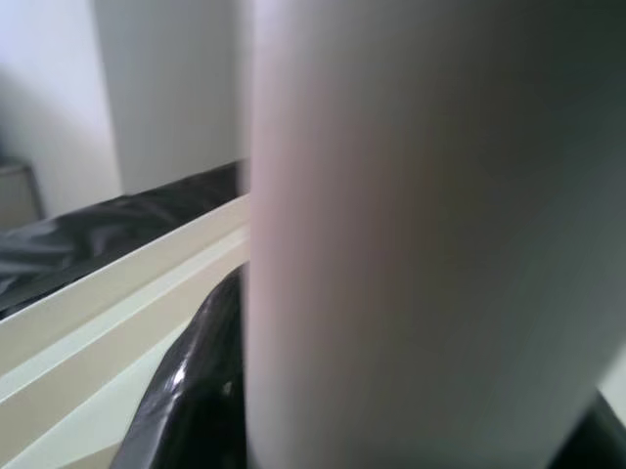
### Of the surface at (459,217) and the surface at (121,92), which lies nearer to the camera?
surface at (459,217)

### The surface at (493,123) and the surface at (12,403): which is further from the camera?
surface at (12,403)

### Need depth of the blurred white tube at pixel (430,245) from the camera. Answer in inches. Just the number.
1.9

### Where along the depth axis is the surface at (127,121), counting from the camera in inches? Just the number.
34.0

### At what distance from the camera does the surface at (148,406) appear in inches? Just the number.
2.4

